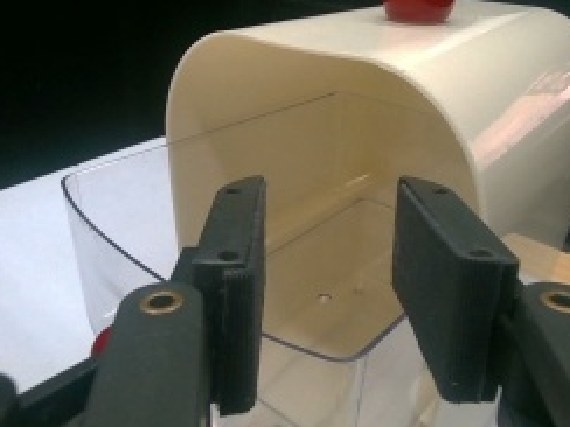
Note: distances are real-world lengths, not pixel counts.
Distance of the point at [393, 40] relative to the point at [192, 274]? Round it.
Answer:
About 4 inches
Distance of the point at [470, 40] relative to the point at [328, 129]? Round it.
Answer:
About 5 inches
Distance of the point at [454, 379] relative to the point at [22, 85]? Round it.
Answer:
About 44 inches
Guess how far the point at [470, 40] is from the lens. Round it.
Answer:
About 6 inches
